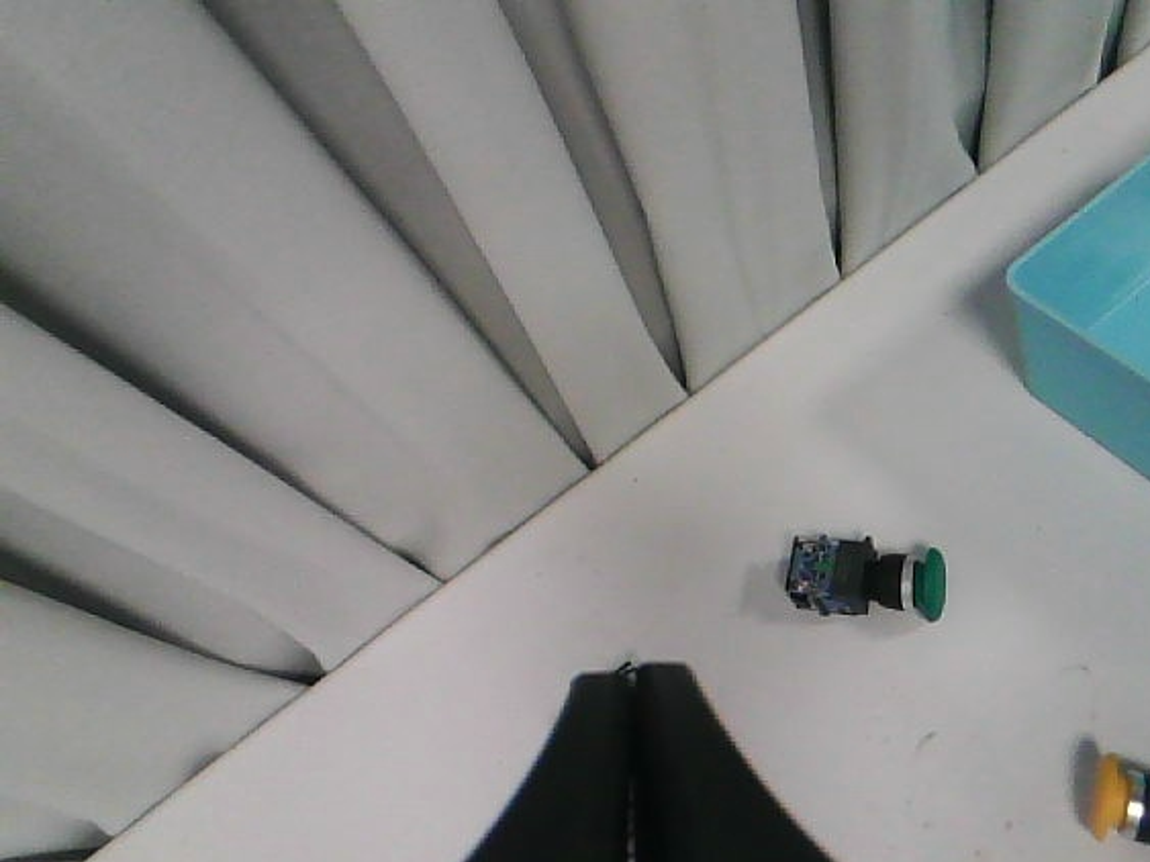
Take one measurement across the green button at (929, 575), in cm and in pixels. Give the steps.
Real span ≈ 3.5 cm
Opposite edges: (929, 550), (929, 619)
Span in the image = 619 - 550 = 69 px
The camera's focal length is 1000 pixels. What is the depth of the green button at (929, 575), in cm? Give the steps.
Depth = focal length * real span / span in the image = 1000 * 3.5 / 69 = 50.7 cm
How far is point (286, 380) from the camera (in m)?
0.419
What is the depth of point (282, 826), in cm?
57.7
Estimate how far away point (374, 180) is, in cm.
38.8
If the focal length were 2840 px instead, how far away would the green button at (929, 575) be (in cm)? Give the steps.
Depth = focal length * real span / span in the image = 2840 * 3.5 / 69 = 144.1 cm
